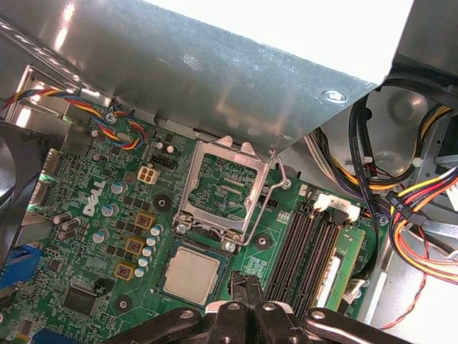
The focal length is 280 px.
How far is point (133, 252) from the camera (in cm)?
19.2
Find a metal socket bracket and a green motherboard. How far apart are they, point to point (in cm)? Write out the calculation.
Metal socket bracket: pixel (189, 216), depth ≈ 19.9 cm
Green motherboard: pixel (81, 264), depth ≈ 20.0 cm
Offset in the image plane ≈ 8.5 cm
Depth offset = 20.0 - 19.9 = 0.1 cm
Total distance = √(offset in the image plane² + depth offset²) = √(8.5² + 0.1²) = 8.5 cm
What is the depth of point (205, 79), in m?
0.098
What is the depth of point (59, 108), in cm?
17.7
